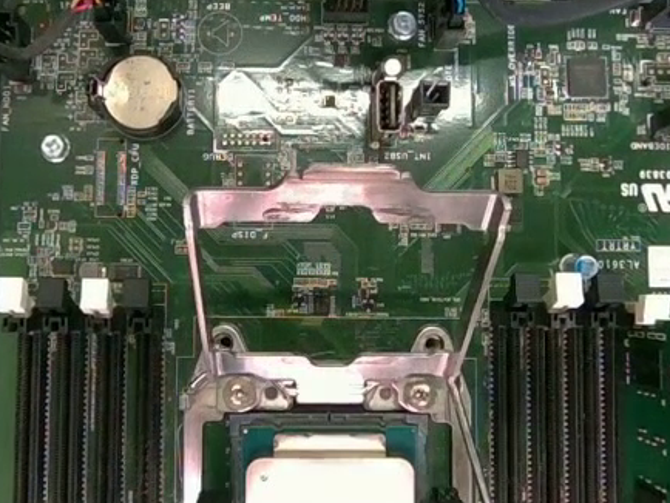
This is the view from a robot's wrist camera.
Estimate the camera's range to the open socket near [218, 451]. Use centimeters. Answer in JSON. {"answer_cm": 15.8}
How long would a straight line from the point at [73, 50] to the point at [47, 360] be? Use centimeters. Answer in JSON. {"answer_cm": 8.4}
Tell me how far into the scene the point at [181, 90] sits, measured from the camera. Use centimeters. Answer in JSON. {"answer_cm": 16.3}
